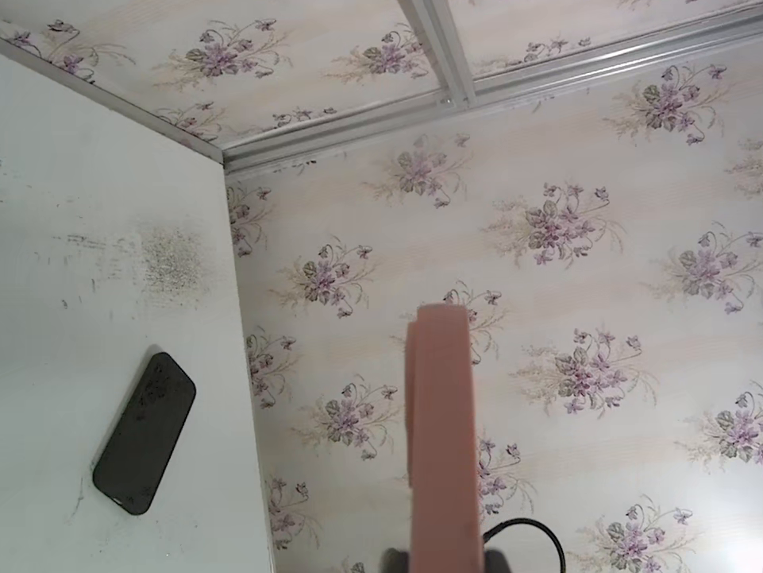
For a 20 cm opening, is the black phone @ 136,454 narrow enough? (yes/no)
yes
